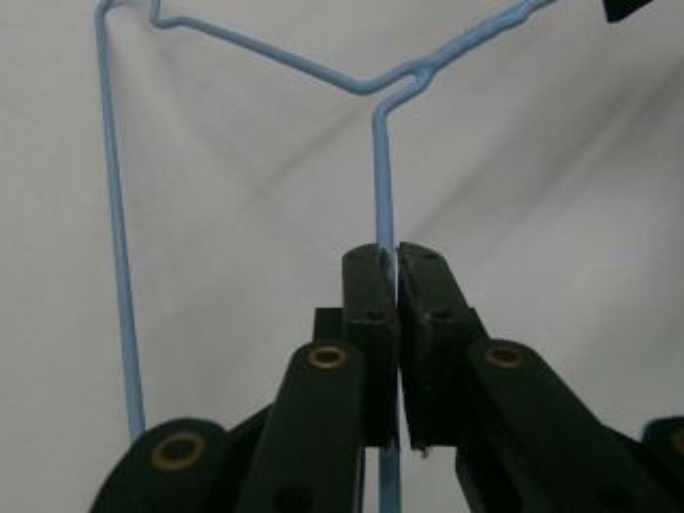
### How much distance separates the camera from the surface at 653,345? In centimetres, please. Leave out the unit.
17.8

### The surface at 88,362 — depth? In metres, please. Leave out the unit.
0.182

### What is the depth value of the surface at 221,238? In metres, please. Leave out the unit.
0.203

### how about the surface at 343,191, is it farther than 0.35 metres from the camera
no

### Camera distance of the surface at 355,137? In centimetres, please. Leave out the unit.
22.2

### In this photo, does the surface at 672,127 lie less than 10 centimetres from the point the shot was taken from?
no

